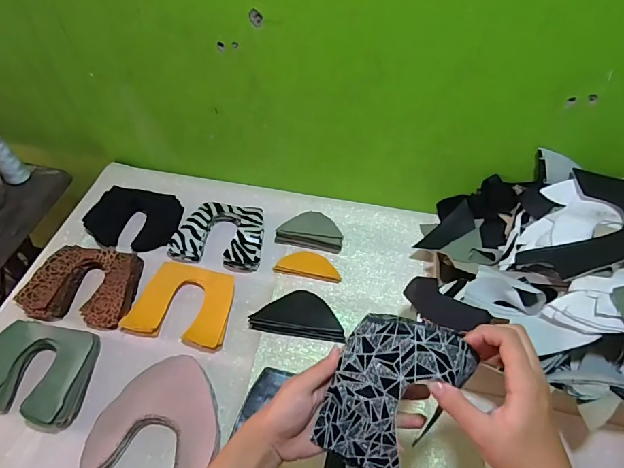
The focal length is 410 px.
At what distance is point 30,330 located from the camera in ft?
2.04

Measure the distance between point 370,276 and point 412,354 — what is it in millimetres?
375

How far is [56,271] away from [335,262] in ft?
1.53

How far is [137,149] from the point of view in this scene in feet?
2.89

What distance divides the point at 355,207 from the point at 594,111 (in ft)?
1.37

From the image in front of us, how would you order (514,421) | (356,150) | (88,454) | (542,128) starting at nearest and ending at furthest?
(514,421)
(88,454)
(542,128)
(356,150)

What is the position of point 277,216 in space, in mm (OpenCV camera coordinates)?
(-68, -35, 820)

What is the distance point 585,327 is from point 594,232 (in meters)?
0.15

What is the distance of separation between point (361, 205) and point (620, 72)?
0.46m

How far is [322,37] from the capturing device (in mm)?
599

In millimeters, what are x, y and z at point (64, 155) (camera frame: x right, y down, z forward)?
(-543, -172, 903)

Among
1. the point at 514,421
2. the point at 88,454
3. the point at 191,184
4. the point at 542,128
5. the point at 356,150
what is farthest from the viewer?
the point at 191,184

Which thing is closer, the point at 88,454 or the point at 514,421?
the point at 514,421

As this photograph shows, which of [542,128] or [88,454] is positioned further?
[542,128]

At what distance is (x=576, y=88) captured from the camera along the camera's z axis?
0.57 m

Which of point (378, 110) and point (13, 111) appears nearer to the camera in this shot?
point (378, 110)

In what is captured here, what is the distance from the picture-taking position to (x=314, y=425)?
37.7cm

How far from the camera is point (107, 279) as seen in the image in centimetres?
68.8

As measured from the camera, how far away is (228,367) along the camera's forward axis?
621mm

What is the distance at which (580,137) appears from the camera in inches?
24.25

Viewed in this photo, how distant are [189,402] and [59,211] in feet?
1.85

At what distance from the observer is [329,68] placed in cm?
63.5

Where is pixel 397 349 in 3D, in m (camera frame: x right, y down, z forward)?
(0.072, 0.097, 0.344)
